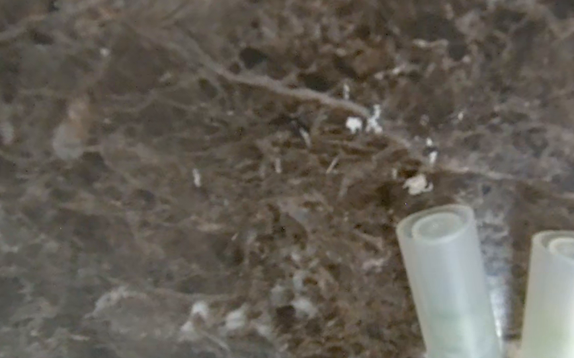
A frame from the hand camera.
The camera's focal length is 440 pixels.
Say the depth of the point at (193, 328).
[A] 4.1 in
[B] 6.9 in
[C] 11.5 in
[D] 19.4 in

[A] 4.1 in

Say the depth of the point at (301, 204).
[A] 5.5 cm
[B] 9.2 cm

[B] 9.2 cm

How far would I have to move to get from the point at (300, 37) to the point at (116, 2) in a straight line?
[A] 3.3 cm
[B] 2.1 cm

[A] 3.3 cm

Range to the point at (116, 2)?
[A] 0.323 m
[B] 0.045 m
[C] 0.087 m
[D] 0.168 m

[C] 0.087 m

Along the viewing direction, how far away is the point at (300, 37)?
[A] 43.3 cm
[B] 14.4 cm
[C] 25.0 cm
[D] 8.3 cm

[D] 8.3 cm

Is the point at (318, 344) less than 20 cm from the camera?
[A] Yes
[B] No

[A] Yes

